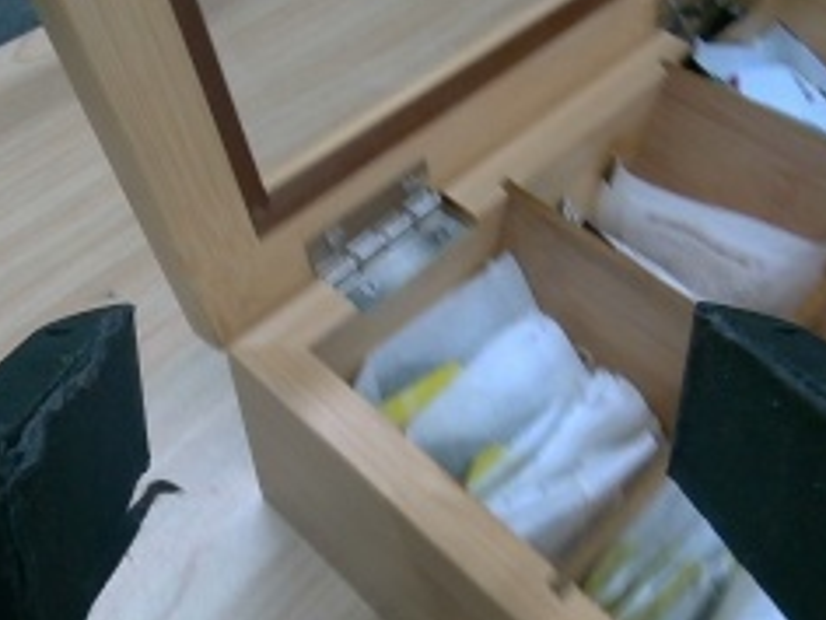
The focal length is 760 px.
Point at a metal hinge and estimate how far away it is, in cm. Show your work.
Location: (383, 243)
Edge pixels: (364, 209), (412, 277)
Size in pixels = √((412 - 364)² + (277 - 209)²) = 83 px
Real size ≈ 1.9 cm
Distance from the camera = focal length · real size / size in pixels = 760 · 1.9 / 83 = 17.4 cm
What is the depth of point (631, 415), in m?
0.17
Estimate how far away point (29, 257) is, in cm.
27.1
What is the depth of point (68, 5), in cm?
11.4
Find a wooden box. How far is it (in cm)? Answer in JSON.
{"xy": [498, 75], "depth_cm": 18.8}
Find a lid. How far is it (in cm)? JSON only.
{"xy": [292, 75], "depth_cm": 32.9}
